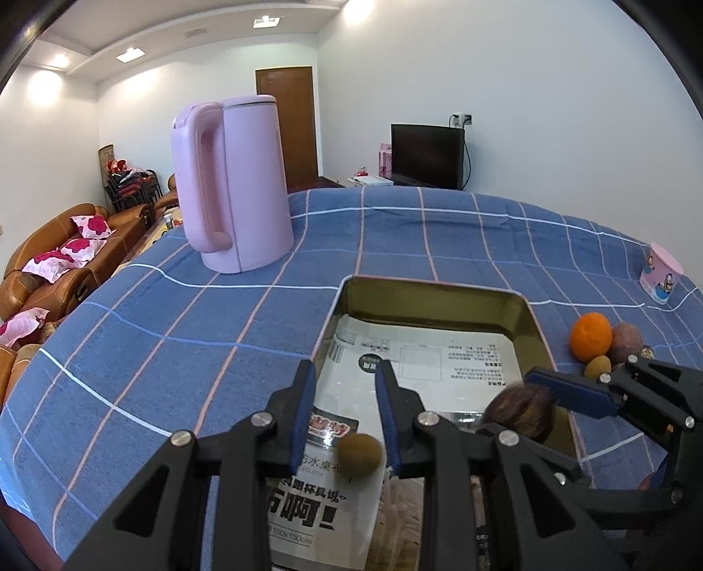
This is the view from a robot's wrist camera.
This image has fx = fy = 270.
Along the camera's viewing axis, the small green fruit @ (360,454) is five inches out.
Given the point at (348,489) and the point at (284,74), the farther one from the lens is the point at (284,74).
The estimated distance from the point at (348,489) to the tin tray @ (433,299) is six inches.
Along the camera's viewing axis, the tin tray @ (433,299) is eight inches out.
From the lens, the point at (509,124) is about forty inches away.
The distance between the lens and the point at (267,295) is ten inches.
